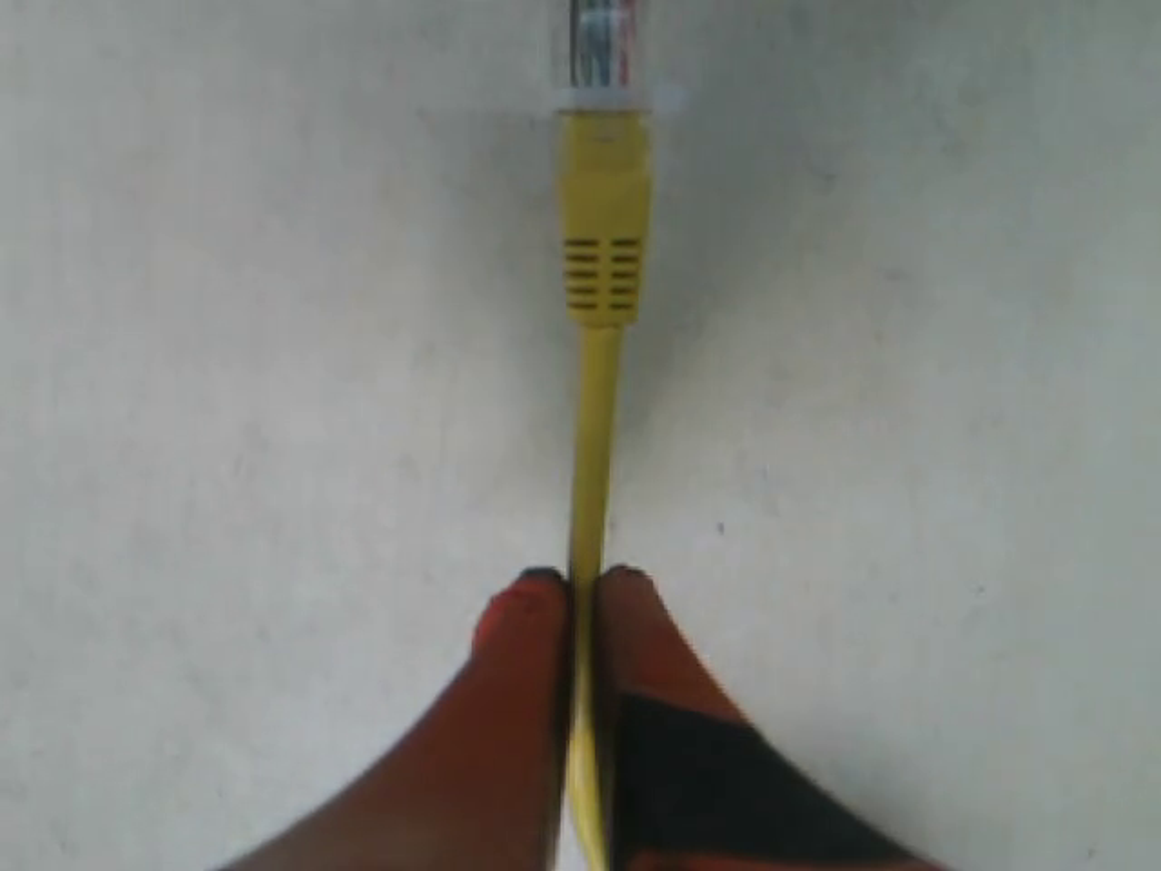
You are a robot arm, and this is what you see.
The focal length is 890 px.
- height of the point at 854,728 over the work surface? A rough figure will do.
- 0 cm
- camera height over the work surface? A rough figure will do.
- 15 cm
